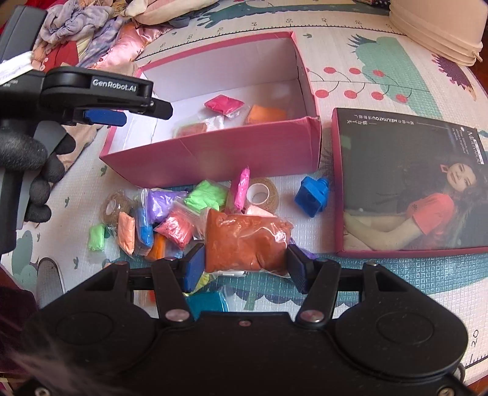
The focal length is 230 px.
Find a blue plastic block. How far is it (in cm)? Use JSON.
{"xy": [312, 195], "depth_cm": 24.7}
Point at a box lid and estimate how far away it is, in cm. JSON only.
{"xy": [408, 183], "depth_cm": 22.7}
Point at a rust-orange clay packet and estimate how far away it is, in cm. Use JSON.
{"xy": [247, 241], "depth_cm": 13.0}
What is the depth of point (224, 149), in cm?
24.8
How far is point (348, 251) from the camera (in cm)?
22.0
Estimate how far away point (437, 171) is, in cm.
22.1
